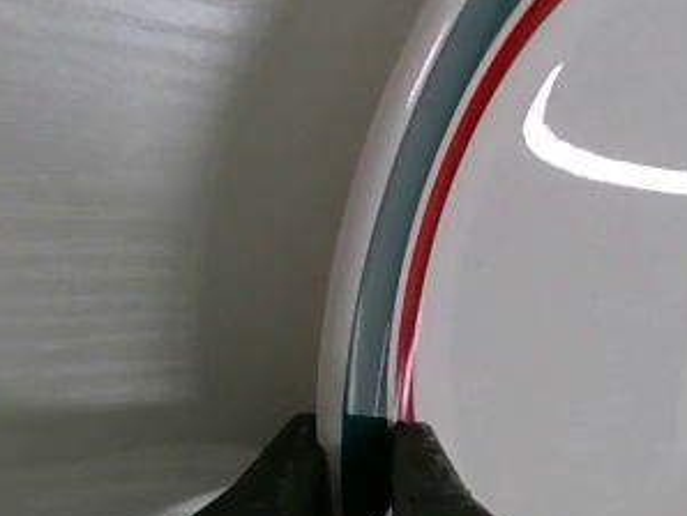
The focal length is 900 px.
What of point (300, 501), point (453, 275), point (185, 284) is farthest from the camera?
point (453, 275)

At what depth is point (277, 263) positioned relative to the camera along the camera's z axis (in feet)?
0.452

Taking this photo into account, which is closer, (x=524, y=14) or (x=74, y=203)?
(x=74, y=203)

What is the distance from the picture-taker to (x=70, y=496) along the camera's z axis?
127 mm

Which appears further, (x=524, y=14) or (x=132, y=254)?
(x=524, y=14)

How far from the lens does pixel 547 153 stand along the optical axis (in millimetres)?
160

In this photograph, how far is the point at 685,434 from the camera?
20.9 centimetres

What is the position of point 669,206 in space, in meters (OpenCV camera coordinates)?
(0.067, -0.011, 0.183)

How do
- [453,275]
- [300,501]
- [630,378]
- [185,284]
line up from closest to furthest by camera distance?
[300,501] < [185,284] < [453,275] < [630,378]

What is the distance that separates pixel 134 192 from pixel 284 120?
0.96 inches

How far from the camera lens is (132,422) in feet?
0.428

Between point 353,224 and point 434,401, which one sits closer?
point 353,224

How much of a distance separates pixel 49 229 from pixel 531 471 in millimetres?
109

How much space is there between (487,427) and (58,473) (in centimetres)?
8.0

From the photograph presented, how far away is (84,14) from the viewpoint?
0.373 feet

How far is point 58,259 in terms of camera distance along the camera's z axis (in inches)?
4.67

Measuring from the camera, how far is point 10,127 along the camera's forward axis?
0.112 m

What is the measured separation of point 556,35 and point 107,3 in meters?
0.074

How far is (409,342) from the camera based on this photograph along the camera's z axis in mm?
151

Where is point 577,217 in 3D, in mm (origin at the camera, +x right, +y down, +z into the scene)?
(44, -7, 169)

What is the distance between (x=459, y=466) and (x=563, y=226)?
4.9 centimetres

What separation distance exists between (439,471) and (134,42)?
2.62 inches

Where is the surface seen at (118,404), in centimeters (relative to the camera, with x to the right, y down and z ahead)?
(-3.2, 2.1, 12.8)
